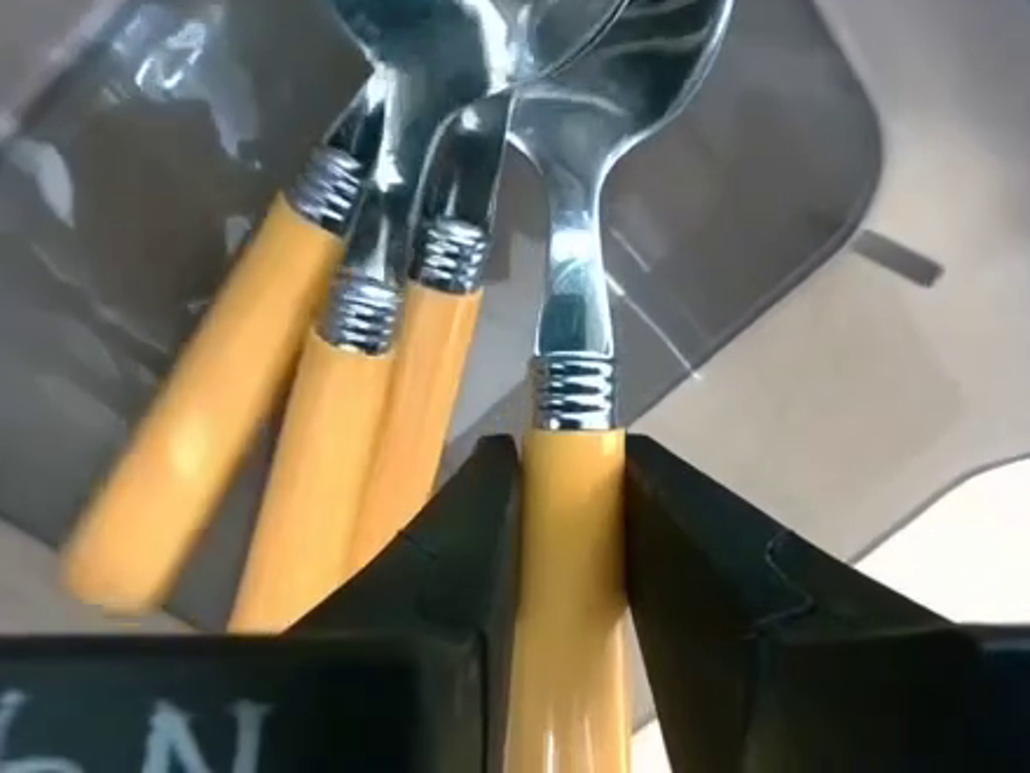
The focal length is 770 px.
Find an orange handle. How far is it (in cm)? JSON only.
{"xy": [148, 514], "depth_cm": 12.6}
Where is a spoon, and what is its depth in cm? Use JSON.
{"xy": [591, 113], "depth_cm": 10.4}
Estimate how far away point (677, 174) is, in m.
0.152
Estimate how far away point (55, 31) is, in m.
0.121
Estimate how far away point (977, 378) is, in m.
0.190
